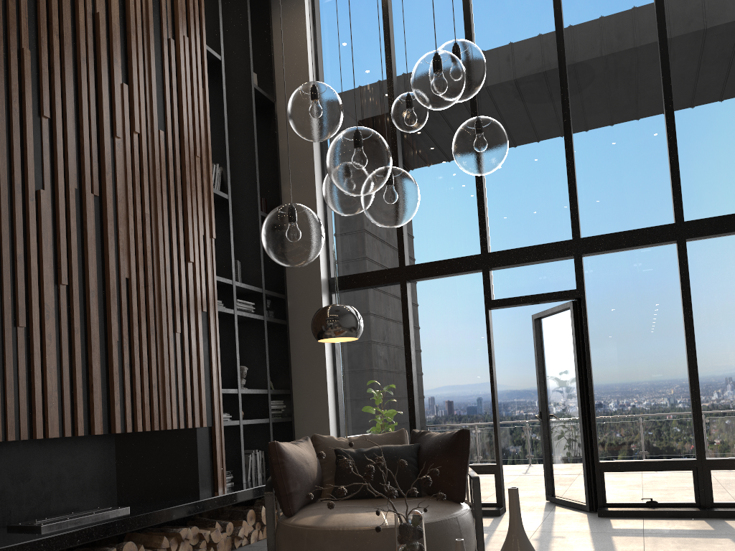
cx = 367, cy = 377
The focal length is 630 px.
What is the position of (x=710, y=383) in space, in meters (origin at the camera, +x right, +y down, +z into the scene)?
(2.95, 0.05, 5.41)

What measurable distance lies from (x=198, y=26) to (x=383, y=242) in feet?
8.51

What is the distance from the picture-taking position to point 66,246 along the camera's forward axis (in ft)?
13.1

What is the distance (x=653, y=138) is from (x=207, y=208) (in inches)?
158

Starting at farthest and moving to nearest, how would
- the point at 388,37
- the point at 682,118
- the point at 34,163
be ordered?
the point at 388,37, the point at 682,118, the point at 34,163

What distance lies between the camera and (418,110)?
2725mm

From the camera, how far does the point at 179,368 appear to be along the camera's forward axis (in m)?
4.88

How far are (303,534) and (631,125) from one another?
4687mm

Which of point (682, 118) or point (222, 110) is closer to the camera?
point (682, 118)

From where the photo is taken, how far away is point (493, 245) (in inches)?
244

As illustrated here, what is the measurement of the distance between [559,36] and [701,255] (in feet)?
8.01

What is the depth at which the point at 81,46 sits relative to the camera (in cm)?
420

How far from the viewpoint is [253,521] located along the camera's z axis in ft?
17.7

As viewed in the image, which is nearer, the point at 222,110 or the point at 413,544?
the point at 413,544

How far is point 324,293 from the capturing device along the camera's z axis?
670cm

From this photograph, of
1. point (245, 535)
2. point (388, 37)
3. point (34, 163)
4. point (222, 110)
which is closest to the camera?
point (34, 163)

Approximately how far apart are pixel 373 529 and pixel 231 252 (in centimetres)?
331

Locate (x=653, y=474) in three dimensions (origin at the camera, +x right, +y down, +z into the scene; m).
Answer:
(2.53, 0.86, 5.55)

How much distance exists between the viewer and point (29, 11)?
3886 mm

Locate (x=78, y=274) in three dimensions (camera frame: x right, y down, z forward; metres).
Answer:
(-1.87, -0.67, 4.07)

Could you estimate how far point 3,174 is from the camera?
3.61 meters

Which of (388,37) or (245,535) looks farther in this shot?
(388,37)

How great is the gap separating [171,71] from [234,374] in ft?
8.50
